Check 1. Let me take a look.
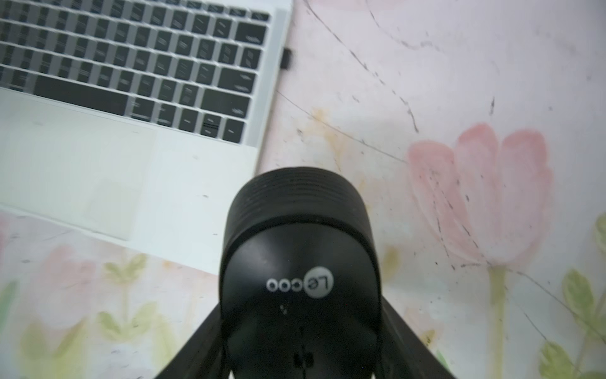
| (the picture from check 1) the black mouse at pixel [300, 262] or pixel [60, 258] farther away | pixel [60, 258] |
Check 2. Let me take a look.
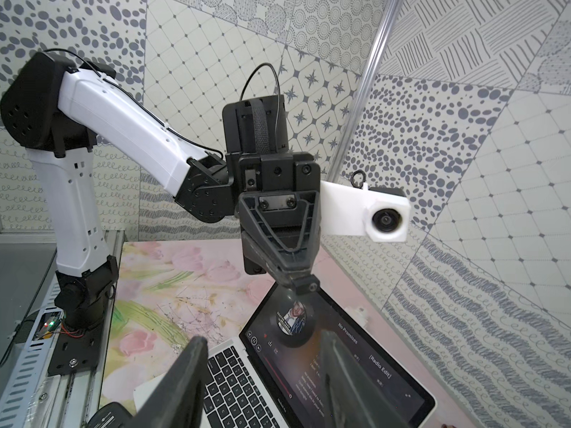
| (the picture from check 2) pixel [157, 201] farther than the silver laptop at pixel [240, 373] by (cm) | 23.9 |
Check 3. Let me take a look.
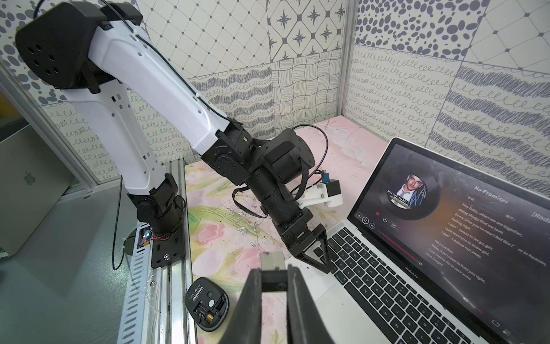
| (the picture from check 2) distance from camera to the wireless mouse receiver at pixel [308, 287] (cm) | 12.7 |
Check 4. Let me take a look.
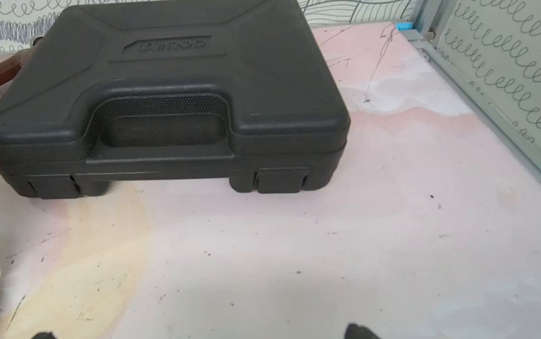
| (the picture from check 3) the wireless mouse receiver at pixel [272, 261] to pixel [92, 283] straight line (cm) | 53.0 |
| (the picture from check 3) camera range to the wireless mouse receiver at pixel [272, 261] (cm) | 9.7 |
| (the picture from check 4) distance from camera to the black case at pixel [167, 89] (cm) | 19.9 |
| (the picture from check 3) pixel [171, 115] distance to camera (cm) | 28.4 |
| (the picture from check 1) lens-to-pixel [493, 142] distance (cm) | 16.2 |
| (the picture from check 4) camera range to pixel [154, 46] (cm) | 22.8 |
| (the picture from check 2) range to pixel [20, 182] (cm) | 52.9 |
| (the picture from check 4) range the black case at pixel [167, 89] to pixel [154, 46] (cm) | 5.3 |
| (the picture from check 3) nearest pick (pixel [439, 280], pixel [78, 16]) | pixel [78, 16] |
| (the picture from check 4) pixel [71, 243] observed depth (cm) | 18.4 |
